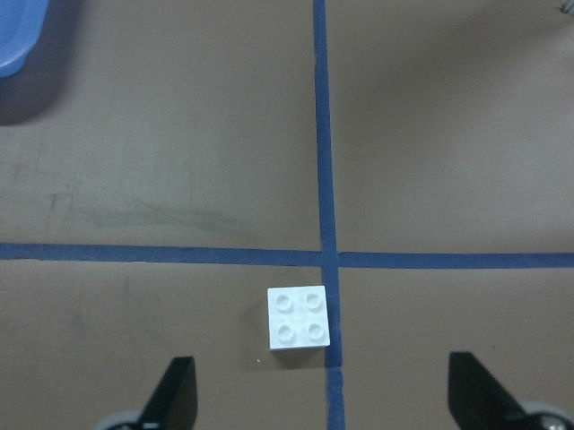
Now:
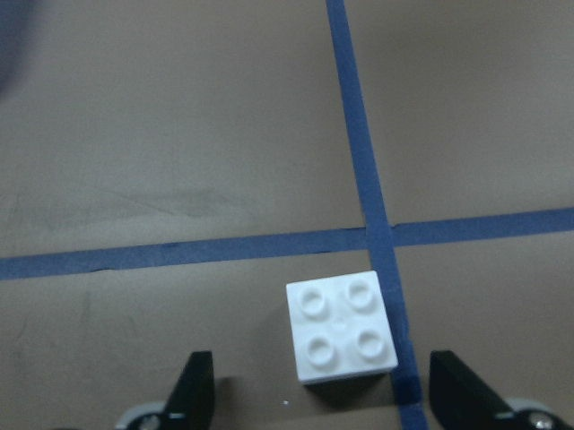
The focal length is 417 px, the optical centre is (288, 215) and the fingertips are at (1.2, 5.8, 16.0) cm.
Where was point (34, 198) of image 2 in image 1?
[85, 200]
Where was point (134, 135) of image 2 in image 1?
[161, 159]
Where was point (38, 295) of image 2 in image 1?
[90, 274]
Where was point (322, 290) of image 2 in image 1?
[290, 295]
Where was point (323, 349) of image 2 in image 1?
[287, 331]
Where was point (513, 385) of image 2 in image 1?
[397, 362]
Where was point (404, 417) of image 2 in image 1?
[329, 375]
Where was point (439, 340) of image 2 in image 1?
[357, 331]
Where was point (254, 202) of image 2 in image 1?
[247, 224]
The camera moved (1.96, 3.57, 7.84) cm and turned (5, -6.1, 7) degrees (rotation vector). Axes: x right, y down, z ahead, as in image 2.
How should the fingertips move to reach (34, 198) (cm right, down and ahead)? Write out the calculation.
In image 1: (85, 200)
Lens distortion: small
With the camera's turn undone = (85, 200) rotated by (-5, 6.1, -7) degrees = (139, 257)
Disparity in x = 139 - 34 = 105 px
Pixels from centre = 139 - 288 = -149 px
Depth = (focal length * move right - pixels from centre * move ahead) / disparity = (417 * 1.96 - (-149) * 7.84) / 105 = (817.32 - (-1168.16)) / 105 = 1985.48 / 105 = 18.9 cm
Right of the camera = (x - centre x) * depth / focal length = (34 - 288) * 18.9 / 417 = -11.5 cm
Down from the camera = (y - centre y) * depth / focal length = (198 - 215) * 18.9 / 417 = -0.8 cm
From the fingertips = (right, down, depth) - fingertips = (-11.5, -0.8, 18.9) - (1.2, 5.8, 16.0) = (-12.7, -6.6, 2.9) cm
Is that point where the fingertips would close? no
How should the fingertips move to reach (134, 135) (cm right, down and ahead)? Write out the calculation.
In image 1: (161, 159)
Lens distortion: small
With the camera's turn undone = (161, 159) rotated by (-5, 6.1, -7) degrees = (205, 209)
Disparity in y = 209 - 135 = 74 px
Pixels from centre = 209 - 215 = -6 px
Depth = (focal length * move down - pixels from centre * move ahead) / disparity = (417 * 3.57 - (-6) * 7.84) / 74 = (1488.69 - (-47.04)) / 74 = 1535.73 / 74 = 20.8 cm
Right of the camera = (x - centre x) * depth / focal length = (134 - 288) * 20.8 / 417 = -7.7 cm
Down from the camera = (y - centre y) * depth / focal length = (135 - 215) * 20.8 / 417 = -4.0 cm
From the fingertips = (right, down, depth) - fingertips = (-7.7, -4.0, 20.8) - (1.2, 5.8, 16.0) = (-8.9, -9.8, 4.8) cm
Is that point where the fingertips would close? no
